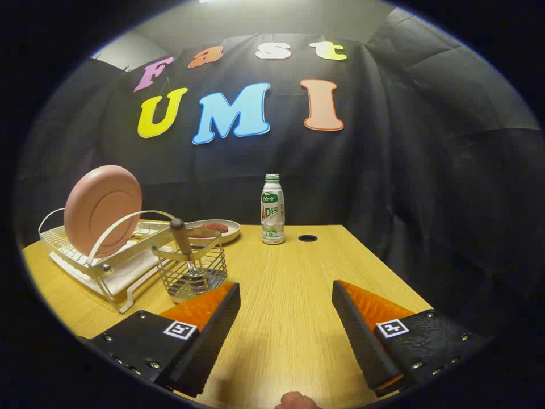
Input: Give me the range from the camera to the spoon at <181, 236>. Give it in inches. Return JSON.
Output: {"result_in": 6.9}
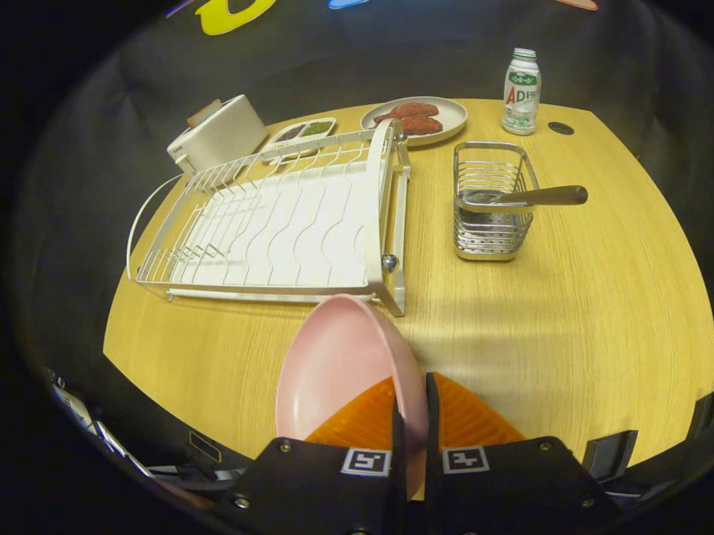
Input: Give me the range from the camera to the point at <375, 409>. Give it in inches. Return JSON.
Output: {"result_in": 4.1}
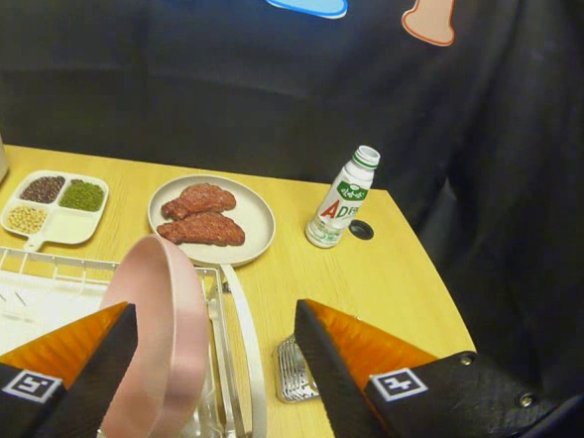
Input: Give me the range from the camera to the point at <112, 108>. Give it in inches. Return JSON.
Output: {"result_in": 19.7}
